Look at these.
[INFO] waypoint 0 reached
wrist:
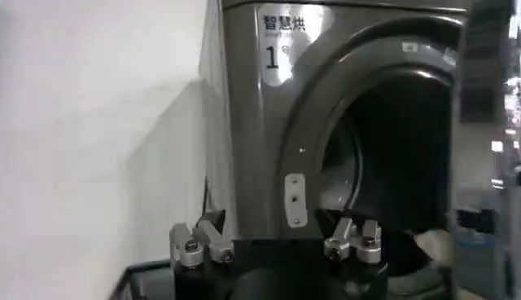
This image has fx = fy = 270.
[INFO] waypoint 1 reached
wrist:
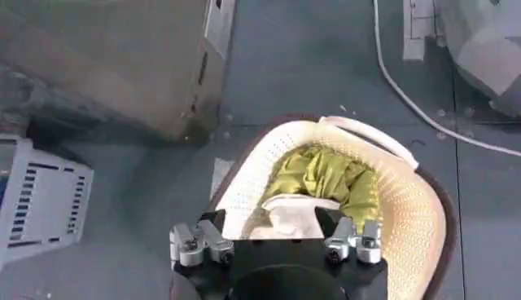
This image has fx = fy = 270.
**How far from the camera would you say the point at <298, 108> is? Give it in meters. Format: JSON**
{"value_m": 0.598}

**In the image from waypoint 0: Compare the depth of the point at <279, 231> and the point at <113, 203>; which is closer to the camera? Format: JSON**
{"value": "point at <279, 231>"}

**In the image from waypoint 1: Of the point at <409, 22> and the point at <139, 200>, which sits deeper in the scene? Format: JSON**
{"value": "point at <139, 200>"}

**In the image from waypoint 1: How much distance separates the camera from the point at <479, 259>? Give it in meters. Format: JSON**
{"value_m": 0.456}

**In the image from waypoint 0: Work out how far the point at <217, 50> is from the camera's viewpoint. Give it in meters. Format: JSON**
{"value_m": 0.450}

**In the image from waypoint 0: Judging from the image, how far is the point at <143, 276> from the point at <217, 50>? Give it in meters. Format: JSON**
{"value_m": 0.977}

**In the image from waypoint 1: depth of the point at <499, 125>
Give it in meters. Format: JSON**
{"value_m": 0.483}

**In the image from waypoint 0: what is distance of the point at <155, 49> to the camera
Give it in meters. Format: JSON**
{"value_m": 1.131}

